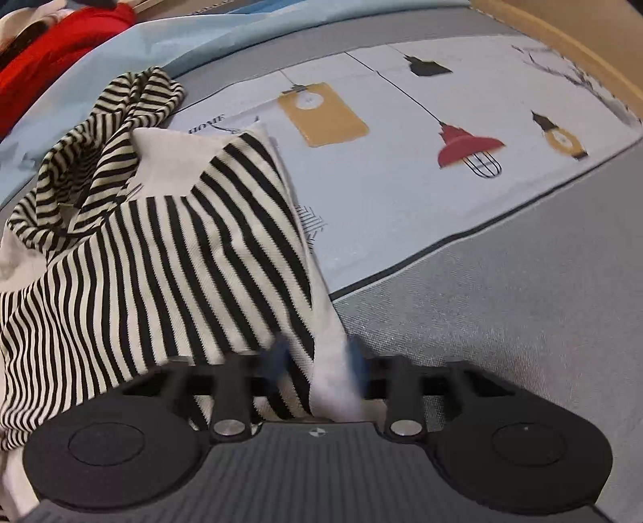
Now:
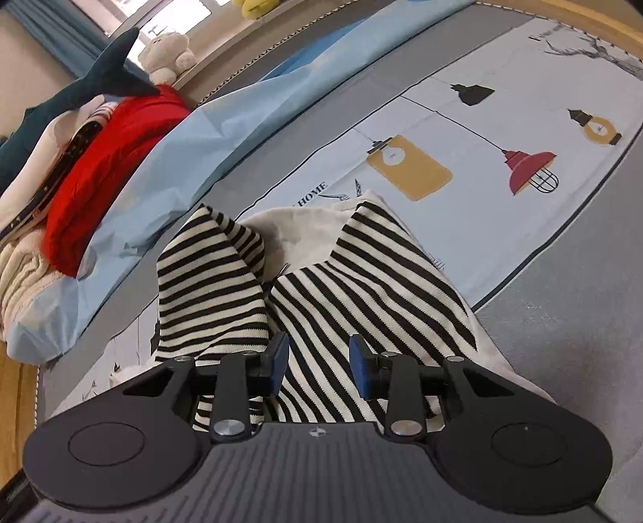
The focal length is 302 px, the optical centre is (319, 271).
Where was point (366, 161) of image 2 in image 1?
[276, 100]
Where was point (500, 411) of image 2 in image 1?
on the gripper
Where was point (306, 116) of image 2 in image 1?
[239, 54]
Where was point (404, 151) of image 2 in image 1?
[323, 98]
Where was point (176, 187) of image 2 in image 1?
[87, 102]
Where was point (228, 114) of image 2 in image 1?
[164, 37]
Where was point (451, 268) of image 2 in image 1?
[333, 230]
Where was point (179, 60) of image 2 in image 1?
out of view
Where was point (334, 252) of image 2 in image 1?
[194, 187]
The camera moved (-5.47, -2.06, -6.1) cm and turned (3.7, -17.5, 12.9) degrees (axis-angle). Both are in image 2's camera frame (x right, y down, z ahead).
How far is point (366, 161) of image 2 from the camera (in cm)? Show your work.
Match in image 1: (276, 100)
Lens distortion: too large to triangulate
Depth by eye ~ 37.3 cm
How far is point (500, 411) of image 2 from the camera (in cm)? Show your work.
Match in image 1: it moves with the camera, so can't triangulate
Depth by eye ~ 5.7 cm
